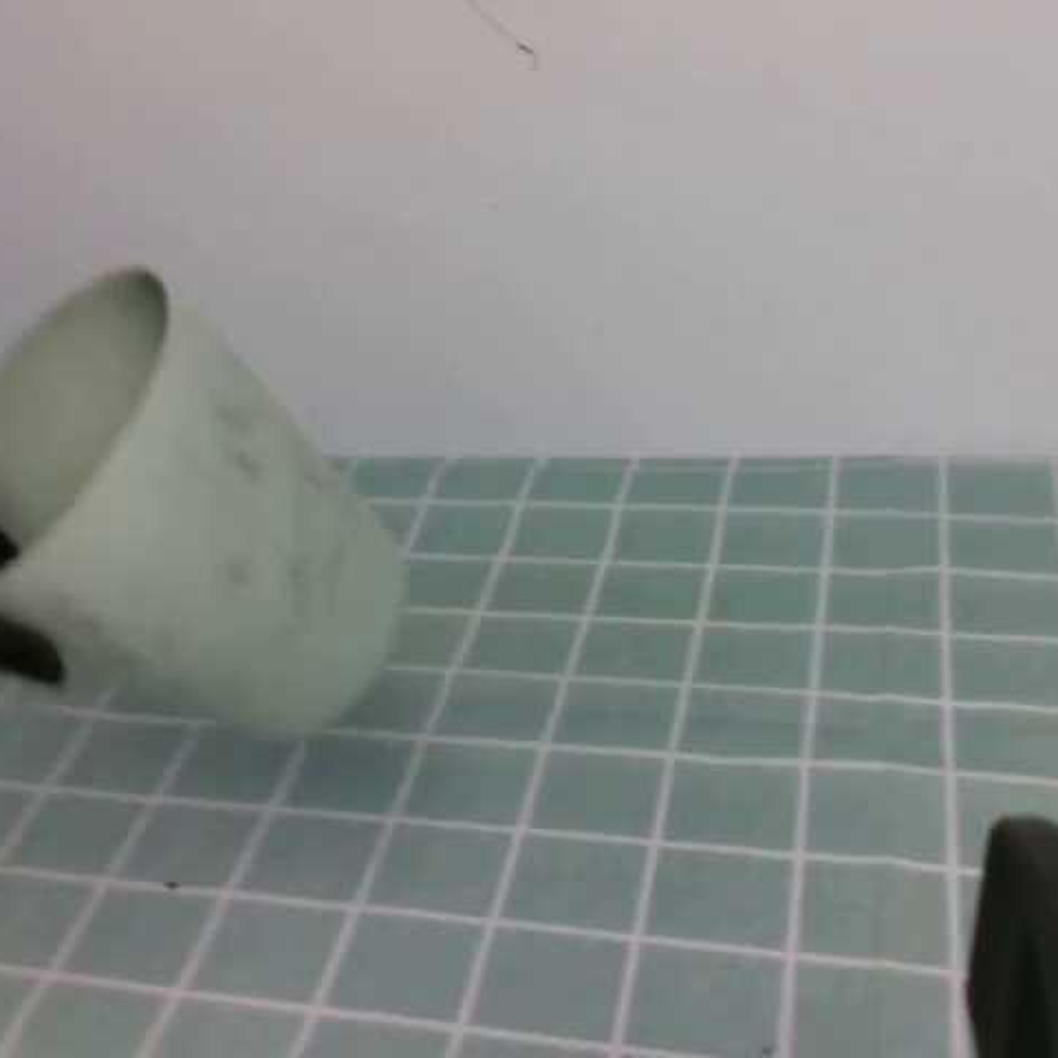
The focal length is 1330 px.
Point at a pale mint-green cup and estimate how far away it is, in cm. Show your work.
Location: (201, 563)
Opposite edges: (60, 647), (290, 418)
Size in pixels = sqrt((290 - 60)**2 + (647 - 418)**2) = 325 px
Physical size ~ 7.8 cm
Depth = focal length * physical size / size in pixels = 1330 * 7.8 / 325 = 31.9 cm
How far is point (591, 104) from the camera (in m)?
0.558
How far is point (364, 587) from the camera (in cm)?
34.4
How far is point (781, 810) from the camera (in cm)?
46.5
